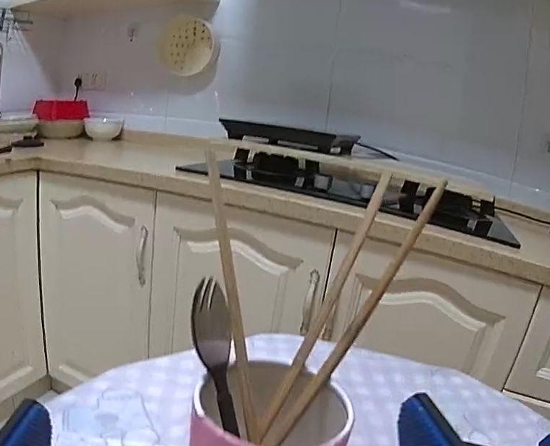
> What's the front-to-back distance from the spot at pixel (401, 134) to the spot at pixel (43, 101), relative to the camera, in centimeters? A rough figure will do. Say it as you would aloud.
twenty-four centimetres
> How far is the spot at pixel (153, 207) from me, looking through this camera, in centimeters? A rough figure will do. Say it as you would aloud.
ninety-eight centimetres
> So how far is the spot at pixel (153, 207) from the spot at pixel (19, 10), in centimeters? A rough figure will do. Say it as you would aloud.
one hundred nineteen centimetres
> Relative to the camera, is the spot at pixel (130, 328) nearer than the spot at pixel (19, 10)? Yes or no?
yes
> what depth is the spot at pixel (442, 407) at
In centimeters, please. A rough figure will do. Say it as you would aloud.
thirty-nine centimetres
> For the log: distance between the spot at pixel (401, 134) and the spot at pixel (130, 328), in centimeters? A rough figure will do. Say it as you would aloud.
ninety-six centimetres
